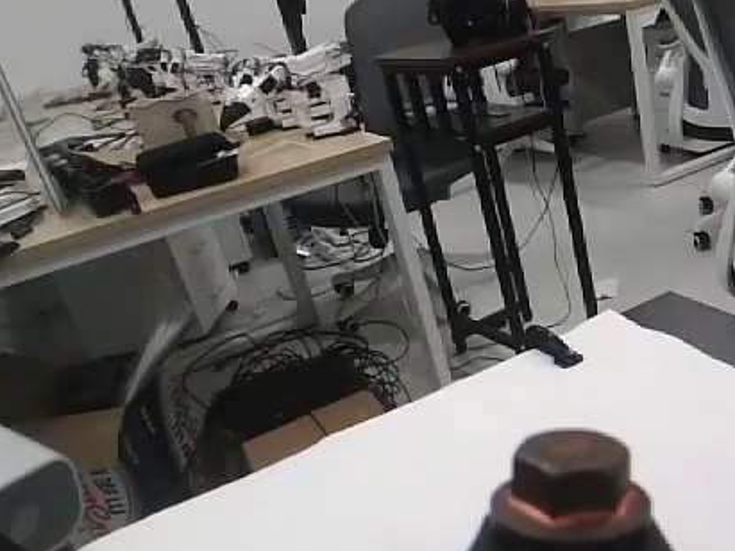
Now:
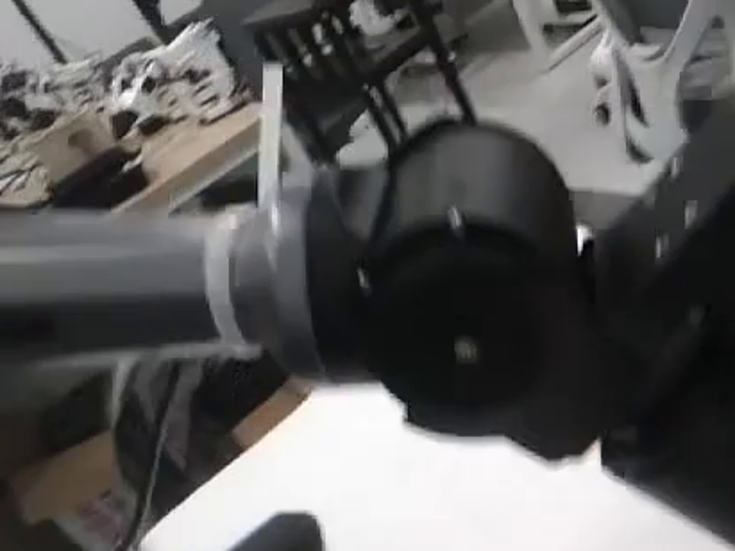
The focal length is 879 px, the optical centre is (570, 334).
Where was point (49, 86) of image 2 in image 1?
[178, 67]
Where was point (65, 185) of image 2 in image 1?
[154, 154]
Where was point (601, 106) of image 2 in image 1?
[701, 233]
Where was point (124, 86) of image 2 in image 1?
[244, 81]
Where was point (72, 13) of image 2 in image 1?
[225, 13]
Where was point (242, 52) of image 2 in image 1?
[369, 86]
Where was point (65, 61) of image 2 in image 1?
[201, 51]
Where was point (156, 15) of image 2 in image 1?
[297, 29]
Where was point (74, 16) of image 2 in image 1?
[225, 16]
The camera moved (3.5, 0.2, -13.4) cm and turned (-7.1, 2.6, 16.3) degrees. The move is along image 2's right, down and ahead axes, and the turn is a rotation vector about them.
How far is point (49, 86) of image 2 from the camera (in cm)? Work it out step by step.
Match in image 1: (178, 67)
Lens distortion: small
Without the rotation = (178, 67) rotated by (7.1, -2.6, -16.3) degrees = (34, 73)
Disparity in x = 34 - 49 = -15 px
Pixels from centre = 34 - 570 = -536 px
Depth = (focal length × move right - pixels from centre × move ahead) / disparity = (879 × 3.5 - (-536) × (-13.4)) / (-15) = (3076.5 - 7182.4) / (-15) = -4105.9 / (-15) = 273.7 cm
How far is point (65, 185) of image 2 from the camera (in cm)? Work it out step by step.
Match in image 1: (154, 154)
Lens distortion: small
Without the rotation = (154, 154) rotated by (7.1, -2.6, -16.3) degrees = (41, 171)
Disparity in x = 41 - 65 = -24 px
Pixels from centre = 41 - 570 = -529 px
Depth = (focal length × move right - pixels from centre × move ahead) / disparity = (879 × 3.5 - (-529) × (-13.4)) / (-24) = (3076.5 - 7088.6) / (-24) = -4012.1 / (-24) = 167.2 cm
